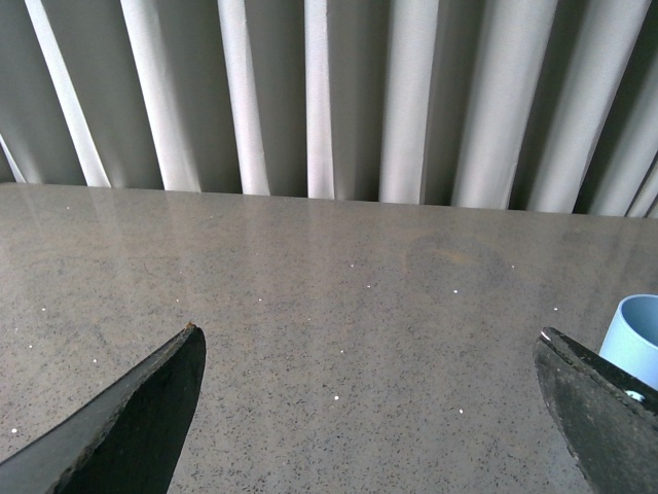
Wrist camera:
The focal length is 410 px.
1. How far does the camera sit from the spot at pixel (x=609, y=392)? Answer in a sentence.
The spot at pixel (x=609, y=392) sits about 3.0 in away.
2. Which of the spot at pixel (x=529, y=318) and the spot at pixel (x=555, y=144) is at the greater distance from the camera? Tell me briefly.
the spot at pixel (x=555, y=144)
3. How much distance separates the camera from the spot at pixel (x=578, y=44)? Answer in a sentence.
Its depth is about 22.6 in.
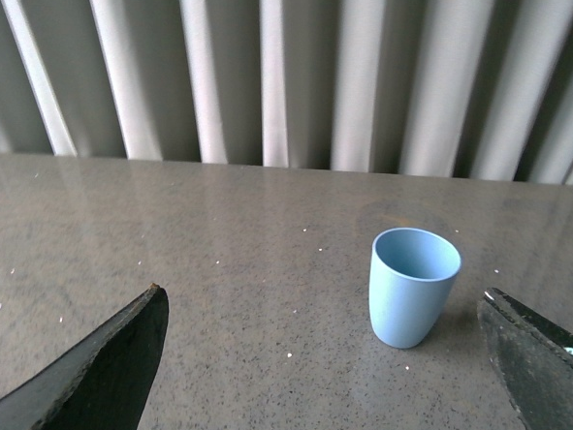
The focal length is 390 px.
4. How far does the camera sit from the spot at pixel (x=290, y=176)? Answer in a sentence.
The spot at pixel (x=290, y=176) sits about 28.2 in away.
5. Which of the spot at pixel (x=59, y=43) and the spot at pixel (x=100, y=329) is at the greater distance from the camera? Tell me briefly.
the spot at pixel (x=59, y=43)
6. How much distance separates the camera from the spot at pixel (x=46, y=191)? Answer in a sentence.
Its depth is about 26.0 in.
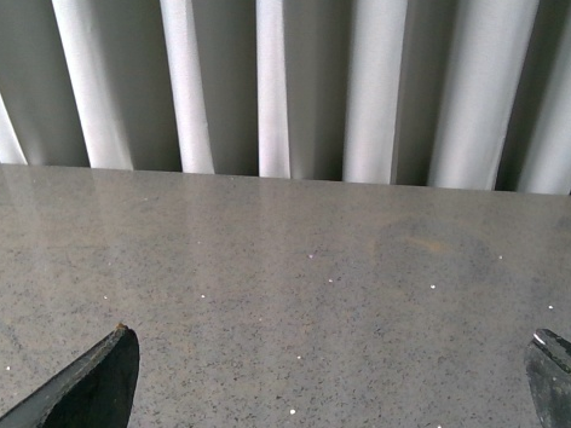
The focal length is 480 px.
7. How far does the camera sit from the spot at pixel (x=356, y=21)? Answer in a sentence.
The spot at pixel (x=356, y=21) sits about 24.7 in away.
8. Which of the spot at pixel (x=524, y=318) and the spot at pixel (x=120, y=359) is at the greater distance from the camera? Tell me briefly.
the spot at pixel (x=524, y=318)
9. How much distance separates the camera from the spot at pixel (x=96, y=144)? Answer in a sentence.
Its depth is about 29.6 in.
